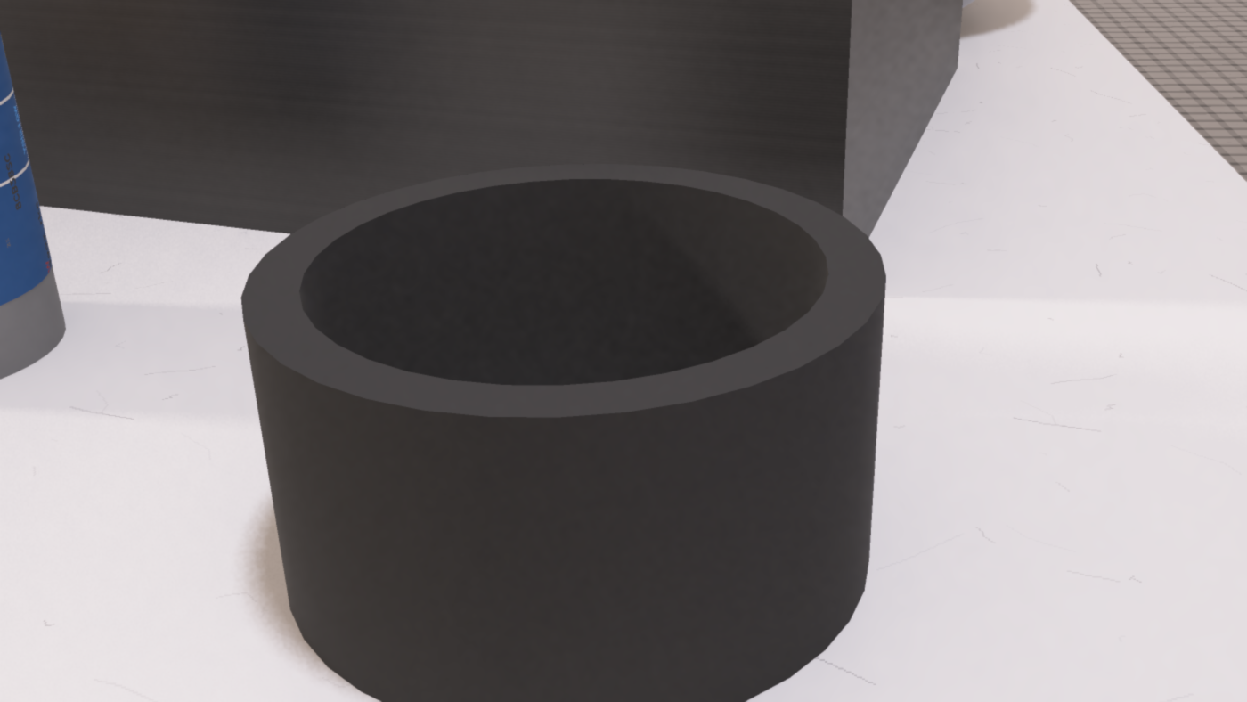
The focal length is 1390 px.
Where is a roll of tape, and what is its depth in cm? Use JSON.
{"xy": [574, 485], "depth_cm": 16.6}
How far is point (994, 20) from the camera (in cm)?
53.8
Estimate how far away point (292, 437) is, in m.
0.181
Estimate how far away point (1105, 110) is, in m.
0.427
